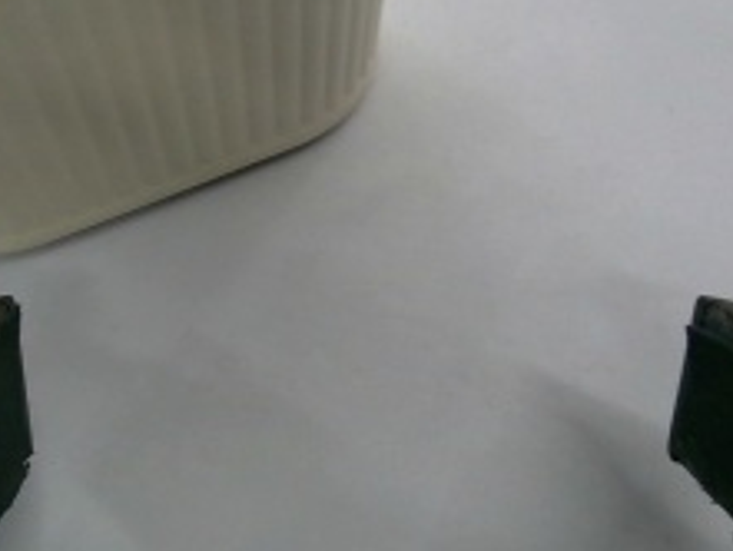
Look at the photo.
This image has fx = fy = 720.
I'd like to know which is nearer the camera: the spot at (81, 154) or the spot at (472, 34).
the spot at (81, 154)

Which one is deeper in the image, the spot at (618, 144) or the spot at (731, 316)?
the spot at (618, 144)

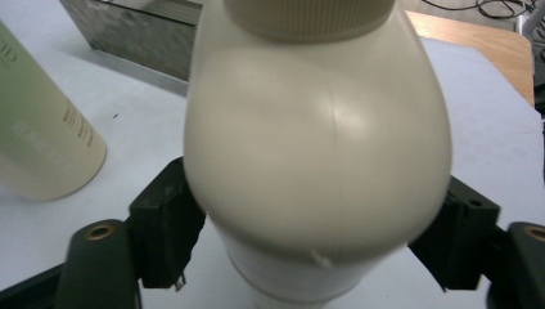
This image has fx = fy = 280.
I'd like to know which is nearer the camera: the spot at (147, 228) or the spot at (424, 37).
the spot at (147, 228)

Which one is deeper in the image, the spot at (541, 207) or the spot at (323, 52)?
the spot at (541, 207)

